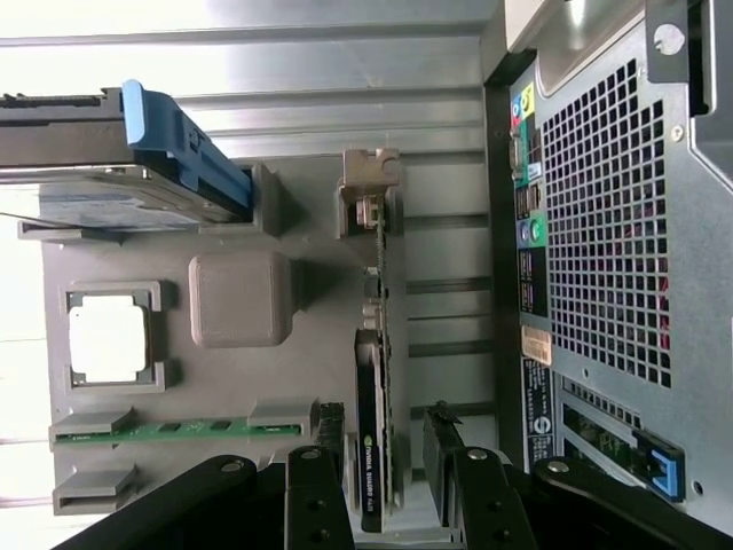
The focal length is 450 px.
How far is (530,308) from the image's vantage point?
9.91 inches

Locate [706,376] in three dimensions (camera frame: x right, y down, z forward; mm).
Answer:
(98, 28, 128)

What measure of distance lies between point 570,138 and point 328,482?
0.180 m

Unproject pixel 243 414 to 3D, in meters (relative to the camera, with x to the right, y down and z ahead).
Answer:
(-0.075, 0.082, 0.276)

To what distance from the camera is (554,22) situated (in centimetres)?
20.2

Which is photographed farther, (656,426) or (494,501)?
(656,426)

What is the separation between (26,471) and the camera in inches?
11.00

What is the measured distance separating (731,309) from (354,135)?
0.215 metres

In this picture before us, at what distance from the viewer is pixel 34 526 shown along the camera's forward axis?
281 mm

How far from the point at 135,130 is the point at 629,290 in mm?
167

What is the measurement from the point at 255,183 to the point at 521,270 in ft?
0.514

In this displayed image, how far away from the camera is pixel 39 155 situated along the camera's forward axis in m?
0.122

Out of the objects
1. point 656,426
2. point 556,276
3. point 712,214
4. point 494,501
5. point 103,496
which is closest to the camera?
point 494,501

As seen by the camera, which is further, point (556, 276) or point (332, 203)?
point (332, 203)

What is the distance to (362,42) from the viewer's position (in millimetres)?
278

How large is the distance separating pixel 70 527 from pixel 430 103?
0.349m

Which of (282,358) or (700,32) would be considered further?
(282,358)

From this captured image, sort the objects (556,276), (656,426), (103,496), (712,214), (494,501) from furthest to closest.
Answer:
1. (103,496)
2. (556,276)
3. (656,426)
4. (712,214)
5. (494,501)

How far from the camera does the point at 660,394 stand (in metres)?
0.147

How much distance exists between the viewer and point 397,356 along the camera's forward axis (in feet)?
0.917

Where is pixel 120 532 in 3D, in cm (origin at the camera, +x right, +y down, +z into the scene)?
(-4.2, 4.3, 7.6)

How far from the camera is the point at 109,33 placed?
27.4 cm

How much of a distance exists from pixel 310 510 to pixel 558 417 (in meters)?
0.226
